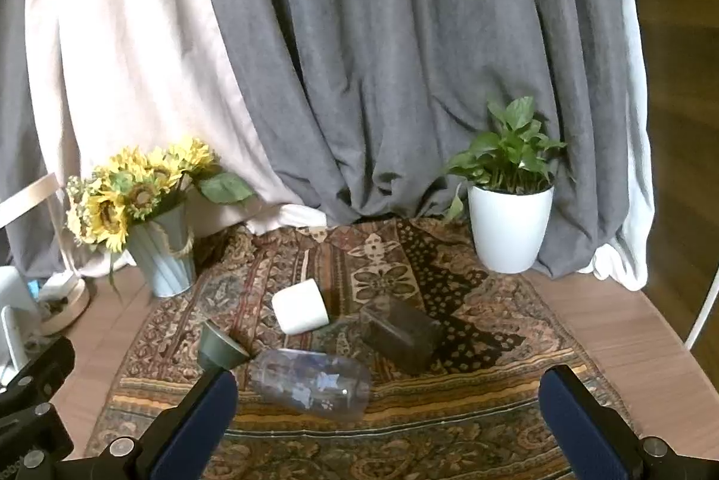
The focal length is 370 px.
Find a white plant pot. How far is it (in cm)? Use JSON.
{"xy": [509, 226], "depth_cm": 53.0}
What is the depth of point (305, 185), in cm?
73.8
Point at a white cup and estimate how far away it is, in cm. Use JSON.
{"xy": [297, 306], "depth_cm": 47.3}
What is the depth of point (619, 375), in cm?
37.8
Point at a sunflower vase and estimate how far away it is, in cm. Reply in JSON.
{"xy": [161, 242], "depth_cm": 53.4}
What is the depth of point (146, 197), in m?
0.455
